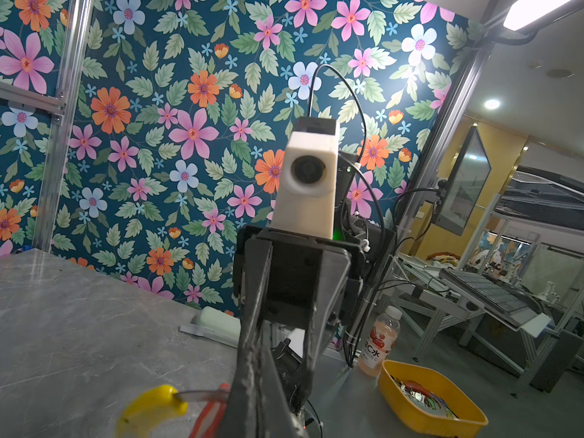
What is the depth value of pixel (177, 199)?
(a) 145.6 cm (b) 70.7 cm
b
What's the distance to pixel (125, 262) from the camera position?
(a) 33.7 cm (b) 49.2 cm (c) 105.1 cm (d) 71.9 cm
d
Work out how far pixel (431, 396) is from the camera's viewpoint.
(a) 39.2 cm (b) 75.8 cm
b
